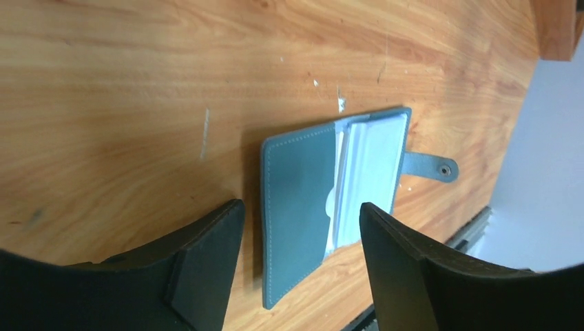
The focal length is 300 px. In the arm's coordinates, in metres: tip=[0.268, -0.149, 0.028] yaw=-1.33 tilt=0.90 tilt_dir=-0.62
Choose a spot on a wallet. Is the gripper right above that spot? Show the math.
Wallet: pixel (333, 163)
Going straight down, the gripper lands at: (282, 198)
Error right in the picture ≈ 0.045 m
Error up in the picture ≈ 0.008 m
Picture right, in the arm's axes = (cos(yaw), sin(yaw)) = (cos(-1.33), sin(-1.33)) = (0.238, -0.971)
Picture up, in the arm's axes = (-sin(yaw), cos(yaw)) = (0.971, 0.238)
Move = error right × picture right + error up × picture up = 0.045 × (0.238, -0.971) + 0.008 × (0.971, 0.238) = (0.018, -0.042) m
New position = tip + move = (0.268, -0.149) + (0.018, -0.042) = (0.286, -0.191) m
Distance to move = √(0.018² + (-0.042)²) = 0.046 m
Lined up (within 0.02 m)? 0.046 ≥ 0.02, so no
